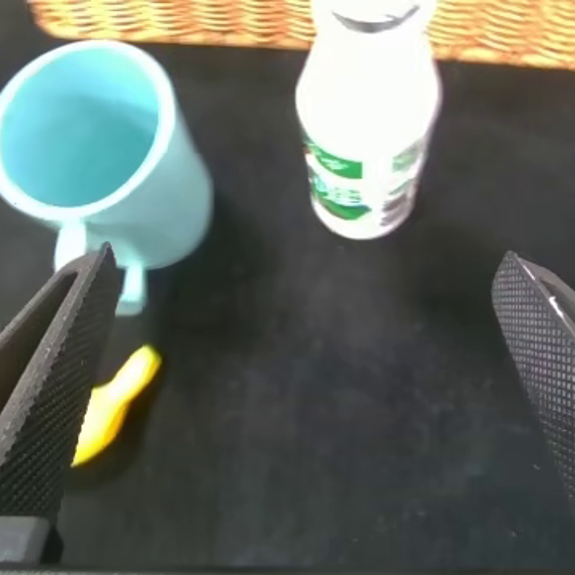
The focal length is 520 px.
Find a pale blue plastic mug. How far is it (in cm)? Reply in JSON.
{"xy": [95, 162], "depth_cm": 26.4}
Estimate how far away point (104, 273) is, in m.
0.118
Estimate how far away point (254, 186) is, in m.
0.286
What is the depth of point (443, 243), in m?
0.263
